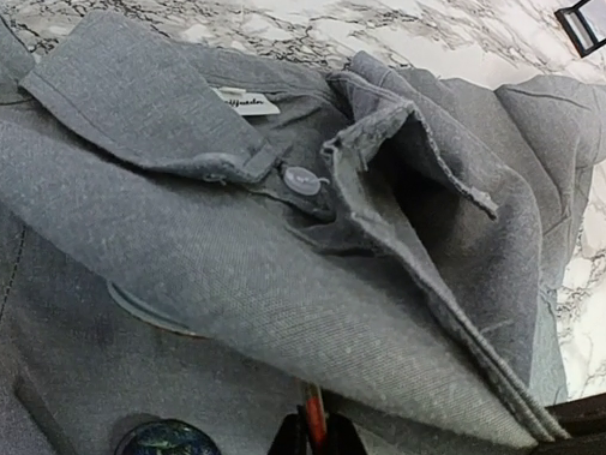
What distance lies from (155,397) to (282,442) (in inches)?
3.58

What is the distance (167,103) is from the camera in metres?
0.14

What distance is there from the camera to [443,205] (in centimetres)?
17.3

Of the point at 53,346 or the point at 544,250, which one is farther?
the point at 544,250

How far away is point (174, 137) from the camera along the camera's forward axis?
0.448ft

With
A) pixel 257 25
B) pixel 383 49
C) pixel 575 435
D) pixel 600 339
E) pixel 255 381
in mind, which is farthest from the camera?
pixel 600 339

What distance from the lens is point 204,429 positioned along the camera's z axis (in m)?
0.15

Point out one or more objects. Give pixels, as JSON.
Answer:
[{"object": "shirt", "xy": [221, 270]}]

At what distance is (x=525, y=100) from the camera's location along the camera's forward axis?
27.2 centimetres

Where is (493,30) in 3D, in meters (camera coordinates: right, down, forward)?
(0.174, -0.180, 0.312)

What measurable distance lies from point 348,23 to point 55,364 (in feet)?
0.81

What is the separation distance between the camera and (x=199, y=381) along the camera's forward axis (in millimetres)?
155

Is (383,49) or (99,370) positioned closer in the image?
(99,370)

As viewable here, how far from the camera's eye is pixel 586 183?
315mm

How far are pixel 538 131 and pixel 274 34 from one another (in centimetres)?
20.7

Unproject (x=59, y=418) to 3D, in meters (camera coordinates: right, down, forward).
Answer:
(-0.096, 0.075, 0.128)

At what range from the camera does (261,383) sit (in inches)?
6.50

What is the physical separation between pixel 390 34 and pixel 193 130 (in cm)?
17.5
